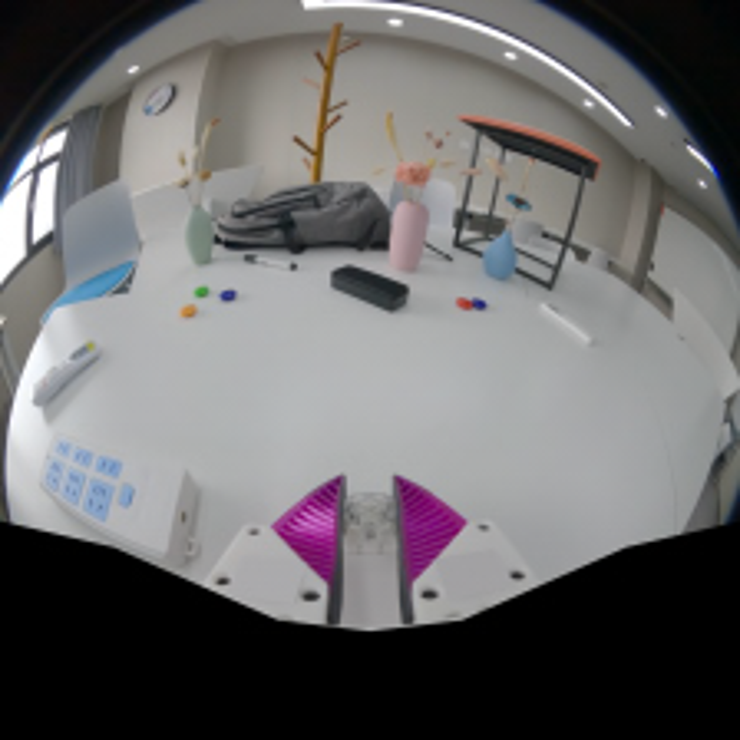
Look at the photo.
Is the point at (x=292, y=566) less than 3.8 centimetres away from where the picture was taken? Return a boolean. False
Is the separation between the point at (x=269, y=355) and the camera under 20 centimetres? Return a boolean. False
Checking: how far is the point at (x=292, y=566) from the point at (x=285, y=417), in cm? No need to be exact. 21 centimetres
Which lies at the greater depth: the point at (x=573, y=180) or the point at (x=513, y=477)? The point at (x=573, y=180)
